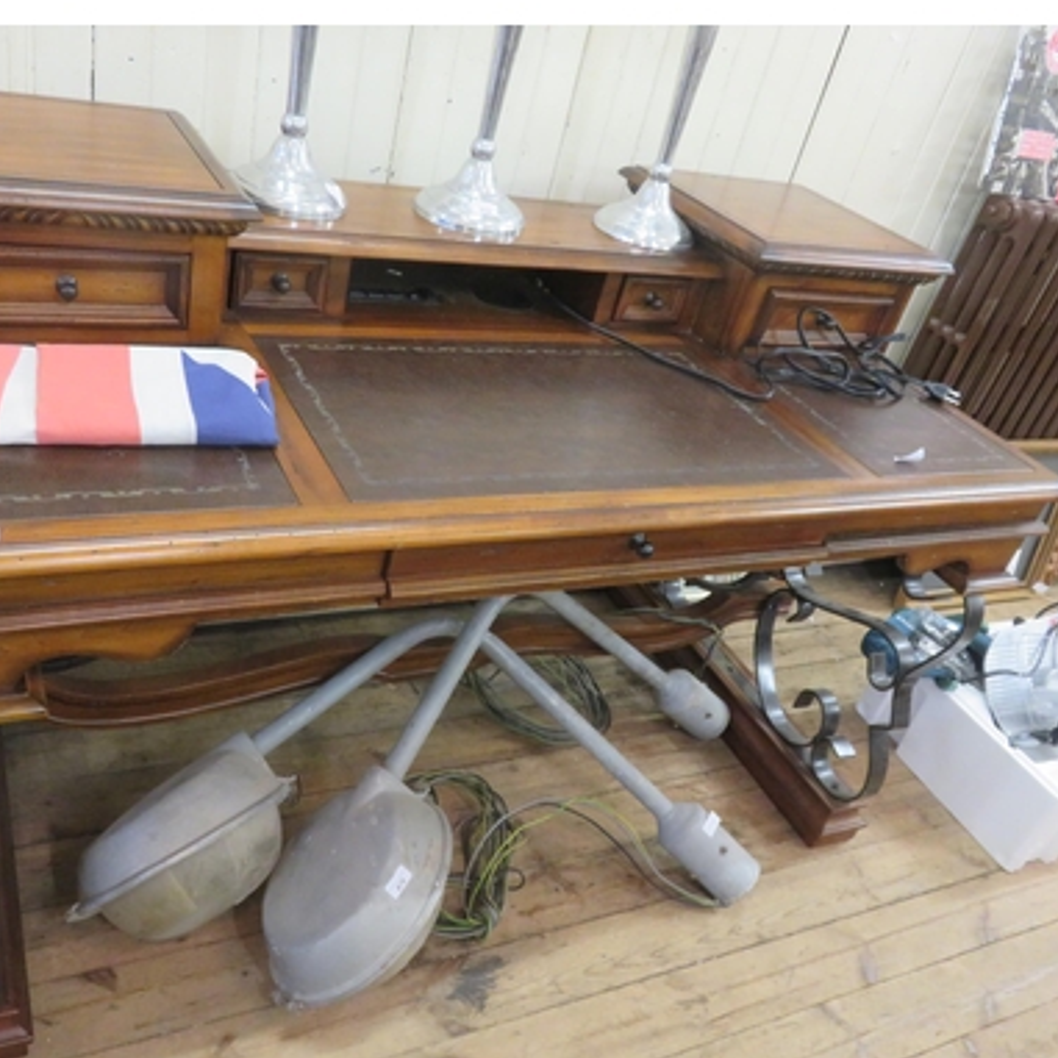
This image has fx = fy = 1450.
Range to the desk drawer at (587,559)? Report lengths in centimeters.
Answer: 180.4 centimeters.
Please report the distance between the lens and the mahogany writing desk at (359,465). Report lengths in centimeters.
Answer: 171.2 centimeters.
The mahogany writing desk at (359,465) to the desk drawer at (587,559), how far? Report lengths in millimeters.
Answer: 313 millimeters.
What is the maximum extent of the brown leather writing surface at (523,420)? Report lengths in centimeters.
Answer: 74.0 centimeters.
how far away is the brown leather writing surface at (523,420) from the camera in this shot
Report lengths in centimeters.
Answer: 188.2 centimeters.
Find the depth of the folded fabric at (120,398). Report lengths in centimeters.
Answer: 163.8 centimeters.
